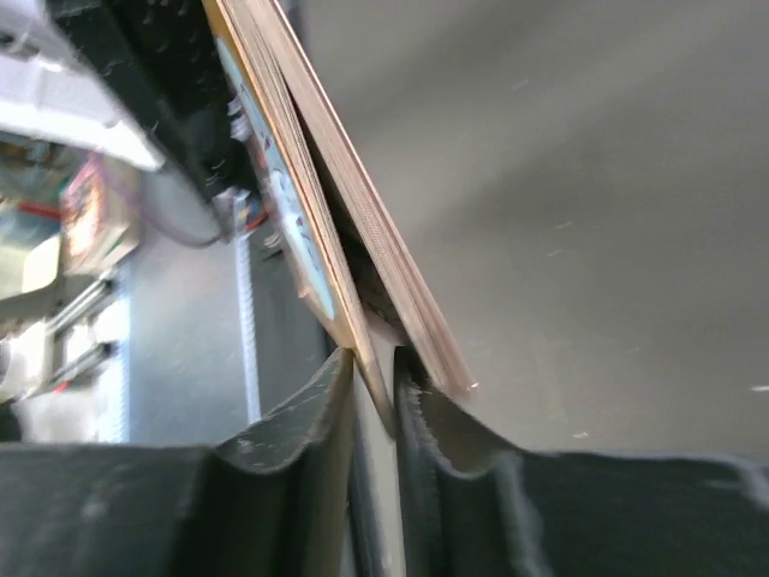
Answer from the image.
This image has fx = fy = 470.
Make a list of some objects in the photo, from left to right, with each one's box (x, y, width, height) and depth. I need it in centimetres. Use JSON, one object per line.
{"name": "silver metal rod", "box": [47, 343, 67, 48], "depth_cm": 81.4}
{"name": "black plastic bracket", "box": [47, 0, 199, 206], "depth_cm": 21.1}
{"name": "silver metal rod", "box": [49, 279, 64, 56], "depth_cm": 87.1}

